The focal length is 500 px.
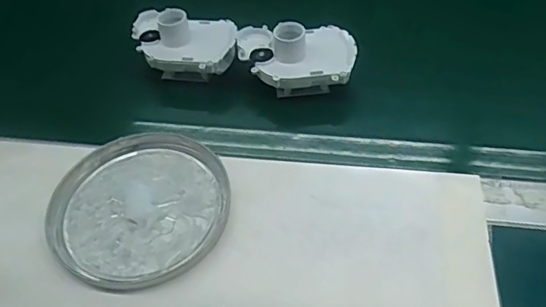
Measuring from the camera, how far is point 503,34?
0.938 meters

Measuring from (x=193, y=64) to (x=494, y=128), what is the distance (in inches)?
28.85

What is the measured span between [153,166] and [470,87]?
761 mm

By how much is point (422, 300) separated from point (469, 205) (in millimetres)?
84

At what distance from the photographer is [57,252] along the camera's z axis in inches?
13.75

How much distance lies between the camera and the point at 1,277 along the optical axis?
33.9 cm

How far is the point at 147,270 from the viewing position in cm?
34.3

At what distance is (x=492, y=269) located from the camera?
32.6 centimetres

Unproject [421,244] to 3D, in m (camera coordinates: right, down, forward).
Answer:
(0.100, 0.061, 0.340)

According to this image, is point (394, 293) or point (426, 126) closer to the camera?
point (394, 293)

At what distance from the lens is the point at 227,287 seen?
0.329 m

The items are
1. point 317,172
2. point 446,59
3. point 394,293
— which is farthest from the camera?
point 446,59

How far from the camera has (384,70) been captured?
0.960 m

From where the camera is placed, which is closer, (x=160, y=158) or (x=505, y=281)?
(x=505, y=281)

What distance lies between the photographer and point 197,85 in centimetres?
48.1

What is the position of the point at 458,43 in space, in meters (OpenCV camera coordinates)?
(0.350, -0.208, 0.952)

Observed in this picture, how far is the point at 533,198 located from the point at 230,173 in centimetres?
22.1

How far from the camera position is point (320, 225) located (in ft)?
1.163

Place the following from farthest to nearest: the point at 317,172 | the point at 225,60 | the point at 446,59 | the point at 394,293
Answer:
the point at 446,59, the point at 225,60, the point at 317,172, the point at 394,293

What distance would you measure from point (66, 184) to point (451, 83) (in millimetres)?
793

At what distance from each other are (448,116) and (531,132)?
0.157 meters

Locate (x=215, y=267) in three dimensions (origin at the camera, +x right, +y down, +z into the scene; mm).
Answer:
(-39, 77, 340)

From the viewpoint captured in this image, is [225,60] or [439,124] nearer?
[225,60]
